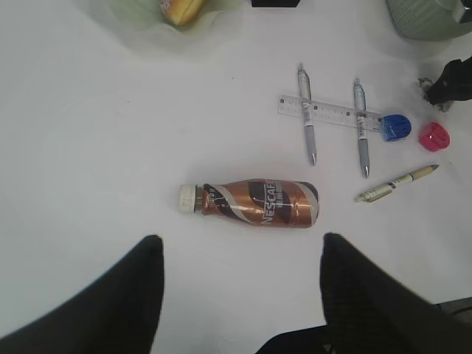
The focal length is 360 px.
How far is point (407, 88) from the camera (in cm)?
55.9
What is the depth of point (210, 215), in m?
0.449
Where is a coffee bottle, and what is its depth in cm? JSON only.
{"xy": [254, 203], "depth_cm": 41.3}
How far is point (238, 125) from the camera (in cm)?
48.4
